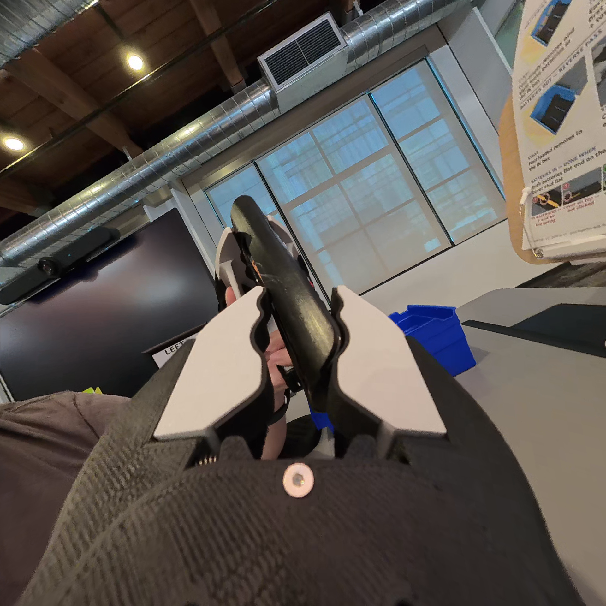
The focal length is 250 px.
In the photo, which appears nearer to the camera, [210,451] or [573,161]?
[210,451]

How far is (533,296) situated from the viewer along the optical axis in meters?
0.560

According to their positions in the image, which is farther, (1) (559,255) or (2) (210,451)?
(1) (559,255)

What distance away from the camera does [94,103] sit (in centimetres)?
219.3

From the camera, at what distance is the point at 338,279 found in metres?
3.046

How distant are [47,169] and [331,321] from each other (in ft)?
12.645

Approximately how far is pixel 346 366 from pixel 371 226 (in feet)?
10.379

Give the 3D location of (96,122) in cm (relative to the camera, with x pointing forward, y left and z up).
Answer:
(216.9, 175.9, 153.6)

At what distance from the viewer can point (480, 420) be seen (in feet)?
0.214

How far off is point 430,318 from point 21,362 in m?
2.501

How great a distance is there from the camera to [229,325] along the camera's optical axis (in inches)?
3.89

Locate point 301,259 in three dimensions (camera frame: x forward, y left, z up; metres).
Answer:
(0.236, 0.001, 0.040)

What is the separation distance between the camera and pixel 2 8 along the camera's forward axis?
1131 millimetres

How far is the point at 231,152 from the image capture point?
3032 millimetres

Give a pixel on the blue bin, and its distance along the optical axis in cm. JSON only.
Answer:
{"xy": [436, 331], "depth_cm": 41.2}

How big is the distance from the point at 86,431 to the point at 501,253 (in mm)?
3553

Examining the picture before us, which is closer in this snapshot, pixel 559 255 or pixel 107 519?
pixel 107 519

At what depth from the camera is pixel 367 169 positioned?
2.986m

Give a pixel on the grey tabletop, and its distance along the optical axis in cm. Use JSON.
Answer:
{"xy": [531, 410], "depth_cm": 28.3}
